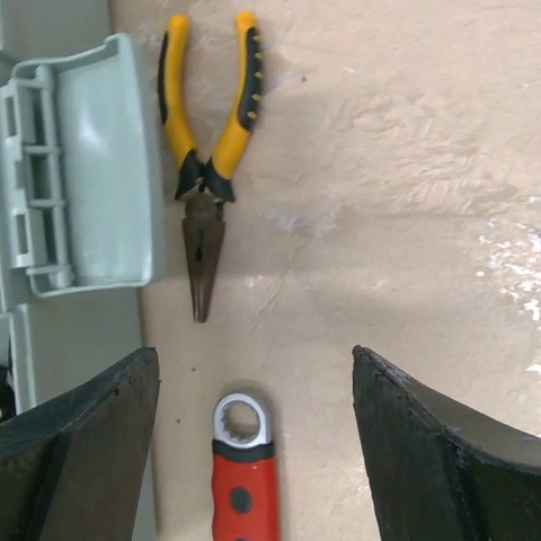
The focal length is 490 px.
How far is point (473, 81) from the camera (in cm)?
22.8
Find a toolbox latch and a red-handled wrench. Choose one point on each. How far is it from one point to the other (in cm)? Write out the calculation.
Toolbox latch: at (71, 169), depth ≈ 18.5 cm
Red-handled wrench: at (244, 479), depth ≈ 25.1 cm
Offset in the image plane ≈ 15.8 cm
Depth offset = 25.1 − 18.5 = 6.6 cm
Straight-line distance = √(offset in the image plane² + depth offset²) = √(15.8² + 6.6²) = 17.1 cm
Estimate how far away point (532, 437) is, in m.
0.081
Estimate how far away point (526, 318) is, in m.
0.224
